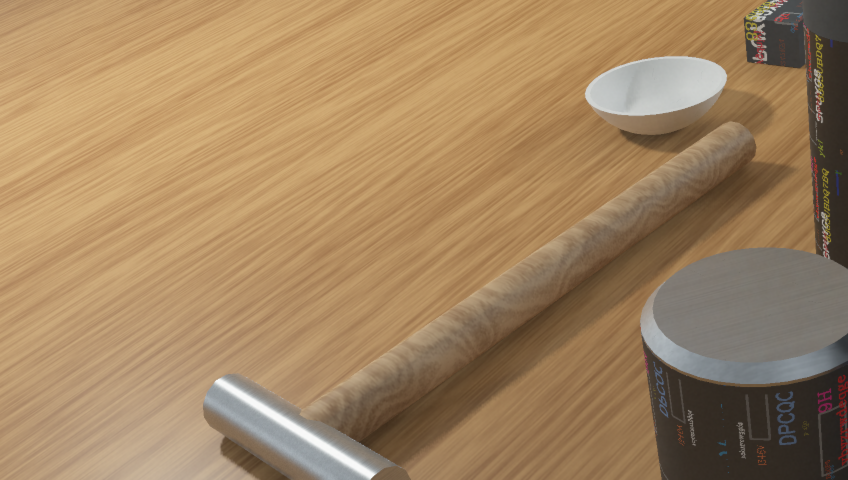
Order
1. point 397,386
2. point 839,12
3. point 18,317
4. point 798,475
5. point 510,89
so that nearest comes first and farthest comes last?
1. point 798,475
2. point 839,12
3. point 397,386
4. point 18,317
5. point 510,89

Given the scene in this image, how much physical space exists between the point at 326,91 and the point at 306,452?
447 millimetres

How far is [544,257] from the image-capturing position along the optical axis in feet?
1.909

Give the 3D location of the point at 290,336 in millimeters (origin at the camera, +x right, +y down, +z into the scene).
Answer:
(-66, 48, 615)

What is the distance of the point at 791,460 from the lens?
1.096 ft

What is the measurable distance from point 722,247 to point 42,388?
1.132 ft

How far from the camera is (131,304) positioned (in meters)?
0.676

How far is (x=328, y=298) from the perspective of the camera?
639 mm

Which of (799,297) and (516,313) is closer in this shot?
(799,297)

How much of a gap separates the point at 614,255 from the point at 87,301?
0.295m

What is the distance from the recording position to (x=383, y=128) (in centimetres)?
81.5

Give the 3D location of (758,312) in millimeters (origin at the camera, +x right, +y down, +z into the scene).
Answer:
(93, 20, 343)

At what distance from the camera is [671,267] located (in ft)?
1.966

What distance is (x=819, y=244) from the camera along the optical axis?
21.58 inches

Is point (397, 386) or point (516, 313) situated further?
point (516, 313)

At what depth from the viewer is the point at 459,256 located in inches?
25.58

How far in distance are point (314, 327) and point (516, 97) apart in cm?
26.7
